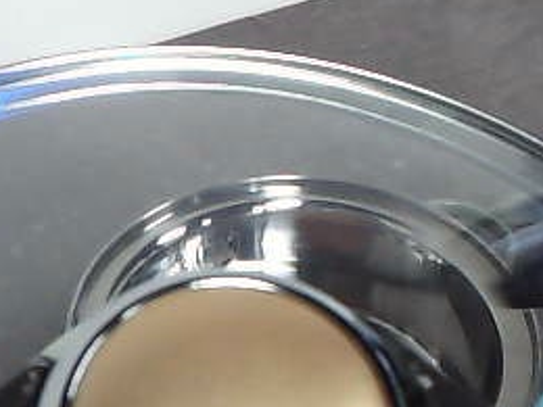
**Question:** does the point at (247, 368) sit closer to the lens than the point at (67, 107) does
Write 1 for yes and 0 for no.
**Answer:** 1

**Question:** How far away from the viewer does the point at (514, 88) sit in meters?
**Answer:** 0.889

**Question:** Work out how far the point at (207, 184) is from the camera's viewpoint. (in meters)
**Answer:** 0.197

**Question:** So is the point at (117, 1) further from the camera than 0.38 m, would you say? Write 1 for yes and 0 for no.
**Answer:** 1

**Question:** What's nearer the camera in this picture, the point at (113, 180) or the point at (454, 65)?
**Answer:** point at (113, 180)

